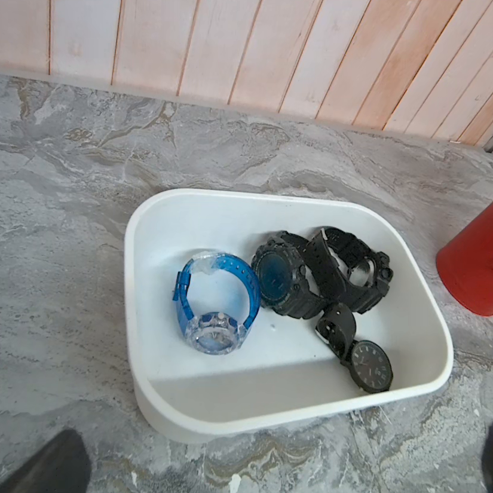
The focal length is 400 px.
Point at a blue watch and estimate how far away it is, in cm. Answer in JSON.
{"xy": [213, 332], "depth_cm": 27.6}
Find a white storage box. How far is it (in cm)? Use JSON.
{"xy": [205, 397], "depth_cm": 27.4}
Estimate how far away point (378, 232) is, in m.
0.36
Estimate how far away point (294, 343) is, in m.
0.33
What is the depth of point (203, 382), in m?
0.28
